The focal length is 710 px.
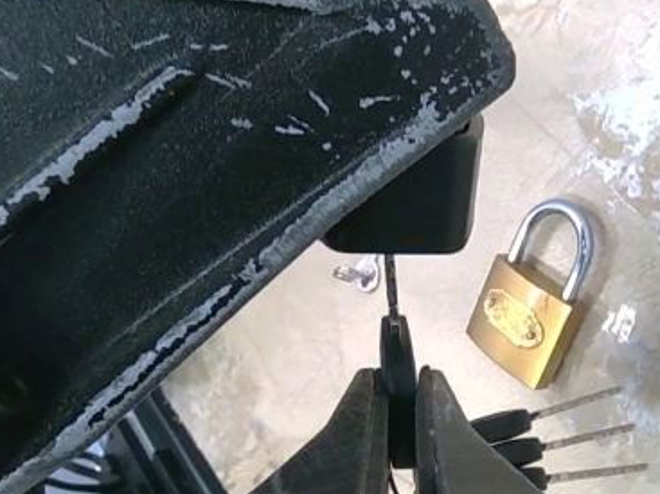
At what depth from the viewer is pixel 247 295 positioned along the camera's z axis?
8.5 centimetres

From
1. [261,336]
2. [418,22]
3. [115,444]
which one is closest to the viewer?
[418,22]

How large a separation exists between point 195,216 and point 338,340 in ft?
0.82

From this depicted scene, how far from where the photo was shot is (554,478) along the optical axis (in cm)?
21.7

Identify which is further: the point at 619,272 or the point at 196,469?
the point at 196,469

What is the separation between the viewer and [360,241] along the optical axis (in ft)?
0.32

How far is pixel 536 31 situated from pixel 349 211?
0.17 meters

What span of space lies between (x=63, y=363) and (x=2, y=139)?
0.03 metres

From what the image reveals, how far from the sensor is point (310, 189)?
85 mm

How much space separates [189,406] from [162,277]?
40.1 centimetres

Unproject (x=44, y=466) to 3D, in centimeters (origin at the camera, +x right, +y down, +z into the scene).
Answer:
(-3.3, 2.5, 8.3)

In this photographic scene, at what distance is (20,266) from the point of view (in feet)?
0.28

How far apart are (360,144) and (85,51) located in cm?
3.0

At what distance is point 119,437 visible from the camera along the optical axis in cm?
54.2

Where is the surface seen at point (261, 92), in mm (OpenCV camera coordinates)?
(-7, -17, 81)

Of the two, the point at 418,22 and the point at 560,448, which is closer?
the point at 418,22

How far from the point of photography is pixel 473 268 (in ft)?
0.84

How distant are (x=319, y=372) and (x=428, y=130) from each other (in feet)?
0.88

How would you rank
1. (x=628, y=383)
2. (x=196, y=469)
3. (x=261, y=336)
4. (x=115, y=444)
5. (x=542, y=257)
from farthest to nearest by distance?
(x=115, y=444) > (x=196, y=469) > (x=261, y=336) > (x=542, y=257) > (x=628, y=383)

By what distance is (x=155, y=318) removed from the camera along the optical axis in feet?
0.29

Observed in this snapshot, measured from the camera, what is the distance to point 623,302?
0.666ft

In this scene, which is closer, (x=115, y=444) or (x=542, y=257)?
(x=542, y=257)

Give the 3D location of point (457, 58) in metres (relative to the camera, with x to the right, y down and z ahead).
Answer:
(0.015, -0.021, 0.081)
